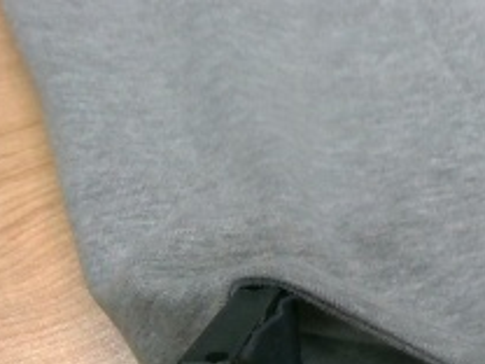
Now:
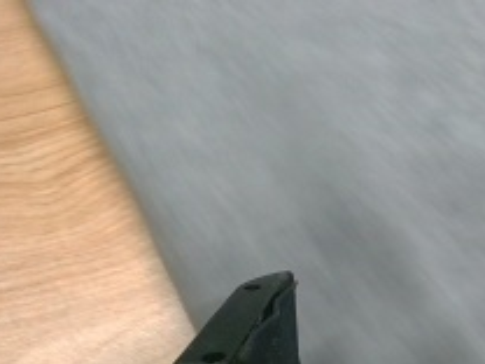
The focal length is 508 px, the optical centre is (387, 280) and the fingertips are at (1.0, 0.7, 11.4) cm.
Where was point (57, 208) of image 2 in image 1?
[2, 264]
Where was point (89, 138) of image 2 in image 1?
[41, 187]
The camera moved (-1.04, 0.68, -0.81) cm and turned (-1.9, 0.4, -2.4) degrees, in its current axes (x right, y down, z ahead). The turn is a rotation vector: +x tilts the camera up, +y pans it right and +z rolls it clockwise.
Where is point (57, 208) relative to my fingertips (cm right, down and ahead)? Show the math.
Match in image 1: (2, 264)
Lens distortion: small
Corrected for the turn = (2, 264) rotated by (1.9, -0.4, 2.4) degrees = (-3, 231)
Disparity in x = -3 - 57 = -60 px
Pixels from centre = -3 - 387 = -390 px
Depth = (focal length * move right - pixels from centre * move ahead) / disparity = (508 * (-1.04) - (-390) * (-0.81)) / (-60) = (-528.32 - 315.9) / (-60) = -844.22 / (-60) = 14.1 cm
Right of the camera = (x - centre x) * depth / focal length = (57 - 387) * 14.1 / 508 = -9.2 cm
Down from the camera = (y - centre y) * depth / focal length = (208 - 280) * 14.1 / 508 = -2.0 cm
From the fingertips = (right, down, depth) - fingertips = (-9.2, -2.0, 14.1) - (1.0, 0.7, 11.4) = (-10.2, -2.7, 2.7) cm
Between the fingers? no
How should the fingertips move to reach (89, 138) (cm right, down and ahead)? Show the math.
Match in image 1: (41, 187)
Lens distortion: small
Corrected for the turn = (41, 187) rotated by (1.9, -0.4, 2.4) degrees = (38, 154)
Disparity in x = 38 - 89 = -51 px
Pixels from centre = 38 - 387 = -349 px
Depth = (focal length * move right - pixels from centre * move ahead) / disparity = (508 * (-1.04) - (-349) * (-0.81)) / (-51) = (-528.32 - 282.69) / (-51) = -811.01 / (-51) = 15.9 cm
Right of the camera = (x - centre x) * depth / focal length = (89 - 387) * 15.9 / 508 = -9.3 cm
Down from the camera = (y - centre y) * depth / focal length = (138 - 280) * 15.9 / 508 = -4.4 cm
From the fingertips = (right, down, depth) - fingertips = (-9.3, -4.4, 15.9) - (1.0, 0.7, 11.4) = (-10.3, -5.1, 4.5) cm
Between the fingers? no
